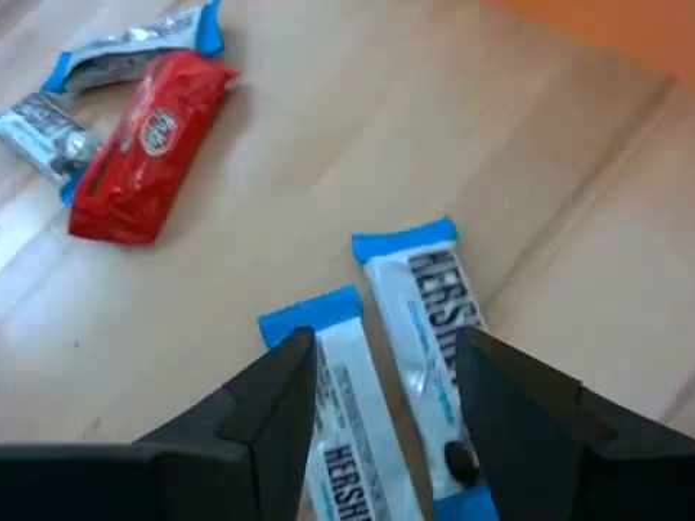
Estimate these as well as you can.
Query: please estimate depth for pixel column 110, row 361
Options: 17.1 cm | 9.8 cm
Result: 17.1 cm
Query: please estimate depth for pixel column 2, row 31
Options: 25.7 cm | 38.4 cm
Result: 25.7 cm
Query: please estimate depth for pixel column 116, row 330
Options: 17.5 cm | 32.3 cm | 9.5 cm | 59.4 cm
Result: 17.5 cm
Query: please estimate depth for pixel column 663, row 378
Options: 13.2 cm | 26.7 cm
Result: 13.2 cm
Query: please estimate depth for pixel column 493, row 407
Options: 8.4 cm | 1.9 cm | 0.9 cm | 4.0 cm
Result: 8.4 cm
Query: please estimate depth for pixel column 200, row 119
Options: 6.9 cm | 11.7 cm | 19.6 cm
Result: 19.6 cm
